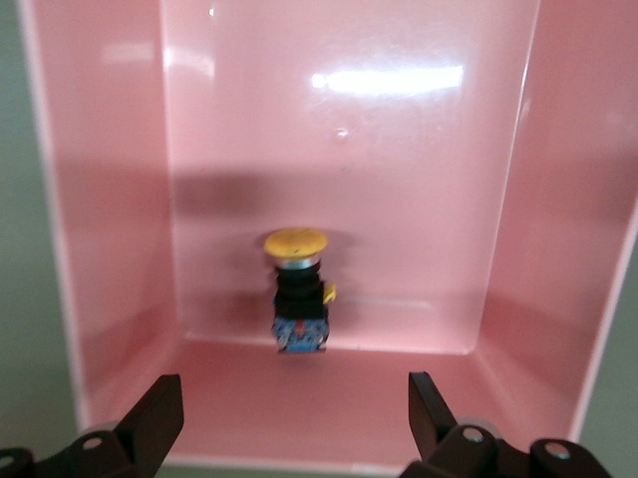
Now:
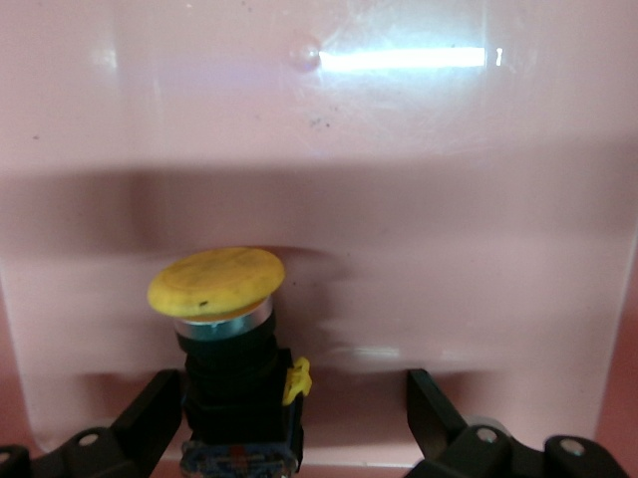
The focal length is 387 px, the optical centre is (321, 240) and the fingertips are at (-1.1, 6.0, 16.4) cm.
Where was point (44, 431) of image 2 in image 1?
[185, 322]
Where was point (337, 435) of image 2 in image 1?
[344, 329]
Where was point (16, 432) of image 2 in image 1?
[172, 321]
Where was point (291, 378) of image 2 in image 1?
[327, 291]
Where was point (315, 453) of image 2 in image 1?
[332, 339]
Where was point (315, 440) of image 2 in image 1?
[333, 331]
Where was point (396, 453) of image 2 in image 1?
[375, 342]
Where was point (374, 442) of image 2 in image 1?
[363, 335]
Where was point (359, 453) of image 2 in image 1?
[355, 341]
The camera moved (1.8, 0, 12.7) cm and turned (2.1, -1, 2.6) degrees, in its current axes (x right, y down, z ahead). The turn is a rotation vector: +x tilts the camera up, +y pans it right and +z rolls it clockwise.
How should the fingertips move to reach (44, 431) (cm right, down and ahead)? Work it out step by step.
In image 1: (185, 322)
Lens distortion: small
Without the rotation = (185, 322) rotated by (-2.1, 1, -2.6) degrees = (196, 342)
Shift in x = 196 - 44 = 152 px
Pixels from centre = 196 - 321 = -125 px
Depth = (focal length · move right - pixels from centre · move ahead) / shift = (387 · 1.8 - (-125) · 12.7) / 152 = (696.6 - (-1587.5)) / 152 = 2284.1 / 152 = 15.0 cm
Right of the camera ≈ -10.8 cm
Down from the camera ≈ 7.5 cm
From the fingertips = (right, down, depth) - fingertips = (-10.8, 7.5, 15.0) - (-1.1, 6.0, 16.4) = (-9.7, 1.5, -1.4) cm
Between the fingers? no
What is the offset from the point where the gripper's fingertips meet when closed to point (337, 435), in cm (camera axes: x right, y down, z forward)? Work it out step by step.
In image 1: (344, 329)
Lens distortion: small
Without the rotation = (344, 329) rotated by (-2.1, 1, -2.6) degrees = (355, 343)
Shift in y = 343 - 435 = -92 px
Pixels from centre = 343 - 240 = 103 px
Depth = (focal length · move down - pixels from centre · move ahead) / shift = (387 · 0 - 103 · 12.7) / (-92) = (0 - 1308.1) / (-92) = -1308.1 / (-92) = 14.2 cm
Right of the camera = (x - centre x) · depth / focal length = (337 - 321) · 14.2 / 387 = 0.6 cm
Down from the camera = (y - centre y) · depth / focal length = (435 - 240) · 14.2 / 387 = 7.2 cm
From the fingertips = (right, down, depth) - fingertips = (0.6, 7.2, 14.2) - (-1.1, 6.0, 16.4) = (1.7, 1.2, -2.2) cm
Between the fingers? maybe
